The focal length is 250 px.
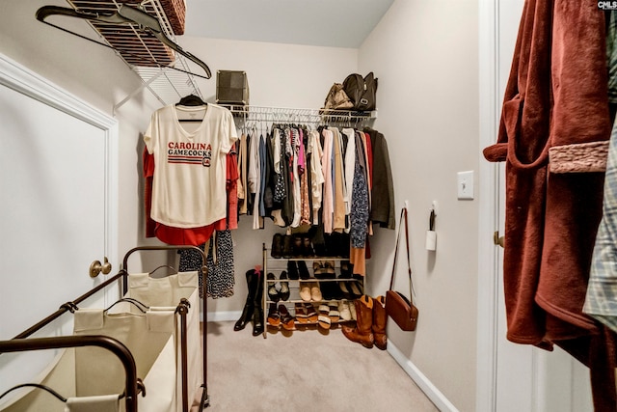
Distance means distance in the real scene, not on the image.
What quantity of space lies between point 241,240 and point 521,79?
221cm

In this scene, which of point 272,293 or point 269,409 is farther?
point 272,293

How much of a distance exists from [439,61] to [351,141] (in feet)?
2.43

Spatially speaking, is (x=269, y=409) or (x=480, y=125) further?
(x=269, y=409)

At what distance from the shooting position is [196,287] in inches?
47.7

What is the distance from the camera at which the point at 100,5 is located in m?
0.94

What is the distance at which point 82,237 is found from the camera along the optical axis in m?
1.10

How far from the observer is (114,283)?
135 cm

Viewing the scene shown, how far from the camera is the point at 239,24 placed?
2104mm

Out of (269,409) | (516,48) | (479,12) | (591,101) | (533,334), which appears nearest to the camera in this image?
(591,101)

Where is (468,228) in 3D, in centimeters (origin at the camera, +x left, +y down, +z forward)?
(-75, 10, 118)

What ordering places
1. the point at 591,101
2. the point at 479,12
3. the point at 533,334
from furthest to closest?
the point at 479,12
the point at 533,334
the point at 591,101

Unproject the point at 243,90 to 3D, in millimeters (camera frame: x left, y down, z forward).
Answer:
(525, -933, 2029)

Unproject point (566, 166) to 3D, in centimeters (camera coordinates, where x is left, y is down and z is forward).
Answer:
(-49, -7, 48)

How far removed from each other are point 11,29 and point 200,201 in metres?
1.03

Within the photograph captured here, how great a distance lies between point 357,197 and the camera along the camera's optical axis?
1.92 meters

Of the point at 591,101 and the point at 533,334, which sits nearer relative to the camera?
the point at 591,101

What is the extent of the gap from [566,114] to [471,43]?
0.93m

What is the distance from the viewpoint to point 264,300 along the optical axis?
209 centimetres

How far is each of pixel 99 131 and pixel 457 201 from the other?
180 cm

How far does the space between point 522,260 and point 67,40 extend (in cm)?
174

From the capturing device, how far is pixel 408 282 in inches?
65.4

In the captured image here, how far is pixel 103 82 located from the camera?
1269 mm
